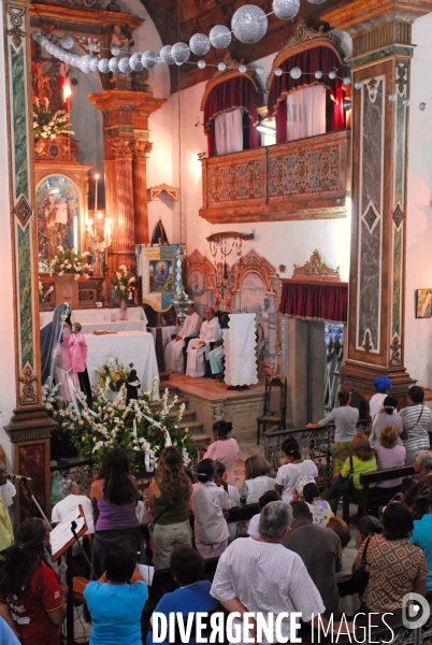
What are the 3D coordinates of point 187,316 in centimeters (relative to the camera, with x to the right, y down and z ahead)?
(-59, -12, 1617)

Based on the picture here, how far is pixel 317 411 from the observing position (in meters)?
13.8

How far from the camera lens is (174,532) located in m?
5.94

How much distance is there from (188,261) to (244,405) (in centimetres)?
511

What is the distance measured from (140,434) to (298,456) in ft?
8.83

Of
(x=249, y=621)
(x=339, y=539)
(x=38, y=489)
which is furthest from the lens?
(x=38, y=489)

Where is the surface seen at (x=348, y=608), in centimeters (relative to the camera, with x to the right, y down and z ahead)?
(99, 213, 579)

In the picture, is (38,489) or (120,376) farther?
(120,376)

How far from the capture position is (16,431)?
8227 mm

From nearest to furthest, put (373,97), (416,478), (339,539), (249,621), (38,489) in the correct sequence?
(249,621) → (339,539) → (416,478) → (38,489) → (373,97)

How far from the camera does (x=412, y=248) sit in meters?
10.8

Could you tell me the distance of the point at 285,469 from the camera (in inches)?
272

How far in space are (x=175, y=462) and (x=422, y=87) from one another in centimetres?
703

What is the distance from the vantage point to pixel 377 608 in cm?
480

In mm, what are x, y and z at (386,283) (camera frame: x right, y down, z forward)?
(2332, -537, 10641)

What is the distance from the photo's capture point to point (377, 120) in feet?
34.8

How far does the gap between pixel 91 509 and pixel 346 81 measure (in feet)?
24.0

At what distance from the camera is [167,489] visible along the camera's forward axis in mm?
5867

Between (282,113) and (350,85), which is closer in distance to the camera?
(350,85)

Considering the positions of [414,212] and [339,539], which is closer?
[339,539]

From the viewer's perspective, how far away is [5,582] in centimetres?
429

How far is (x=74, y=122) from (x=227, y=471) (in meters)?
12.3

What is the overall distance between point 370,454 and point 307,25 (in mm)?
7930
